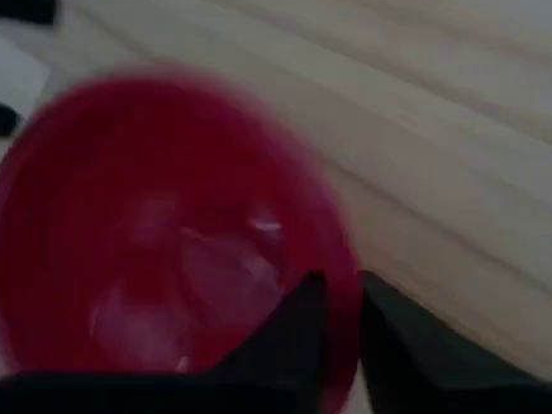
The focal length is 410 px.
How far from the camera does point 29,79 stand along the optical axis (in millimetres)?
218

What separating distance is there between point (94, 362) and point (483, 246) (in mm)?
131

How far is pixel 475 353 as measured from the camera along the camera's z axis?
0.061m

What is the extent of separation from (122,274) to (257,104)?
8.1cm

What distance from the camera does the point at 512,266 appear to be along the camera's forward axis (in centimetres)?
12.3

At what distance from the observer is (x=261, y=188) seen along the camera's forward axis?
0.431ft

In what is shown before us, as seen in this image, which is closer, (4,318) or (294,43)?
(4,318)

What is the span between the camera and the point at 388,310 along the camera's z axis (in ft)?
0.257

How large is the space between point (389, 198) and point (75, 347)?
0.116 metres

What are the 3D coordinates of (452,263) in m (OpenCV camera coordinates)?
(0.057, 0.019, 0.130)

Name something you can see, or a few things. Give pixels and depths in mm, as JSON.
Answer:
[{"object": "bowl", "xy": [163, 224], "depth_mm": 143}]

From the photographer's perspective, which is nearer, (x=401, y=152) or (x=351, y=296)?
(x=351, y=296)

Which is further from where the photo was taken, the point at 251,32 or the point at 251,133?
the point at 251,32

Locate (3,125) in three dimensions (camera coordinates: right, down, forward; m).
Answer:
(-0.072, -0.021, 0.112)

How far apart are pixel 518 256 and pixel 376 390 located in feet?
0.228

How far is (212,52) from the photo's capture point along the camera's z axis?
0.175 metres

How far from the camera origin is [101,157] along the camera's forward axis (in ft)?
0.456

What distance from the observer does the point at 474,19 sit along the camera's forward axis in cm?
13.4
